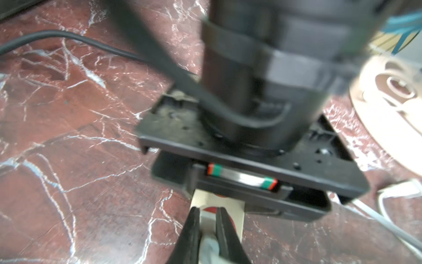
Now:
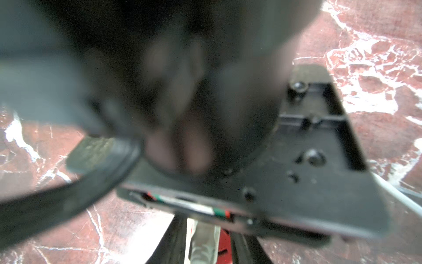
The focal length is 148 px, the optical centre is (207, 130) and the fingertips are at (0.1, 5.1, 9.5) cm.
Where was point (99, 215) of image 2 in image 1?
[75, 216]
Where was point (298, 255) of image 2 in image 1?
[276, 258]
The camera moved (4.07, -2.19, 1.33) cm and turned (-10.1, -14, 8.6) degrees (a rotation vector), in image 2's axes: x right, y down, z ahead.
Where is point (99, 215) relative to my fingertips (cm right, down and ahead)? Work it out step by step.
Same point in image 1: (75, 216)
Lens distortion: small
With the camera's turn undone = (75, 216) rotated by (10.1, 14, -8.6) degrees = (145, 187)
Shift in x = 145 - 99 = 46 px
Pixels from centre = 145 - 207 = -62 px
Depth = (focal length * move right - pixels from centre * move ahead) / shift = (148 * 4.07 - (-62) * 1.33) / 46 = (602.36 - (-82.46)) / 46 = 684.82 / 46 = 14.9 cm
Right of the camera ~ -11.0 cm
Down from the camera ~ 7.9 cm
From the fingertips = (right, down, depth) - fingertips = (-11.0, 7.9, 14.9) - (0.1, 5.1, 9.5) = (-11.1, 2.8, 5.4) cm
Between the fingers? no
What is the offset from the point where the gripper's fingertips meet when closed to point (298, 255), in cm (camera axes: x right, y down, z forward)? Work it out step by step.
Same point in image 1: (276, 258)
Lens distortion: small
With the camera's turn undone = (276, 258) rotated by (10.1, 14, -8.6) degrees = (332, 220)
Shift in y = 220 - 255 = -35 px
Pixels from centre = 220 - 130 = 90 px
Depth = (focal length * move down - pixels from centre * move ahead) / shift = (148 * (-2.19) - 90 * 1.33) / (-35) = (-324.12 - 119.7) / (-35) = -443.82 / (-35) = 12.7 cm
Right of the camera ~ 7.8 cm
Down from the camera ~ 10.0 cm
From the fingertips = (right, down, depth) - fingertips = (7.8, 10.0, 12.7) - (0.1, 5.1, 9.5) = (7.7, 4.9, 3.2) cm
Between the fingers? no
